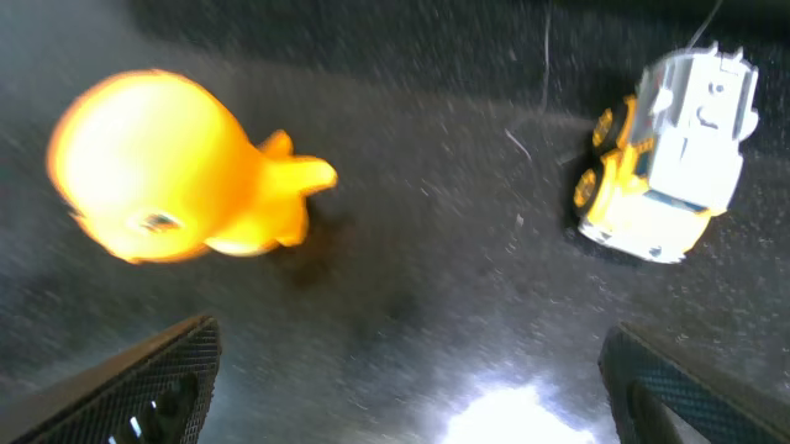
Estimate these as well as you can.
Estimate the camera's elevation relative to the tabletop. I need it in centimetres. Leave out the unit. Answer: 25.4
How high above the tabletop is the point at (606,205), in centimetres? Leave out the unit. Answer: 3.5
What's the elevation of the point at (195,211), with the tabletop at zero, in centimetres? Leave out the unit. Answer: 11.4
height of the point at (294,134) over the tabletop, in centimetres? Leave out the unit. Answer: 0.0
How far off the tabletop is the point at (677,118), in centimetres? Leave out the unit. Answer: 6.8
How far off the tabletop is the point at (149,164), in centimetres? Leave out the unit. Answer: 13.1
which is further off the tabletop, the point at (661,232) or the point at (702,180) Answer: point at (702,180)
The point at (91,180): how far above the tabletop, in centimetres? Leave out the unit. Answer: 13.3
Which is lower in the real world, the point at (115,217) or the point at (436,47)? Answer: point at (436,47)
